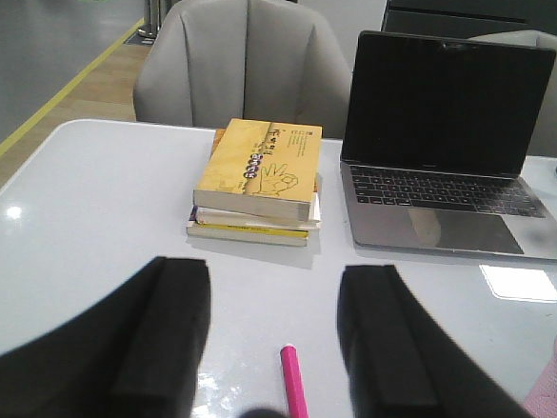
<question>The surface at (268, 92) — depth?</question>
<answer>~107.2 centimetres</answer>
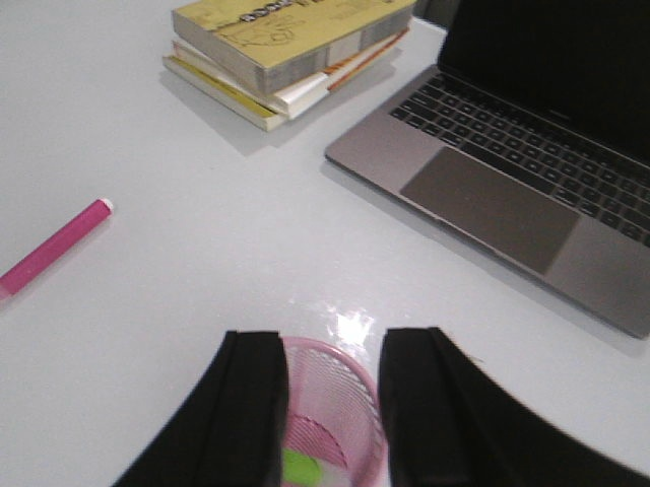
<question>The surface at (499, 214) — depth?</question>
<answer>~43.0 centimetres</answer>
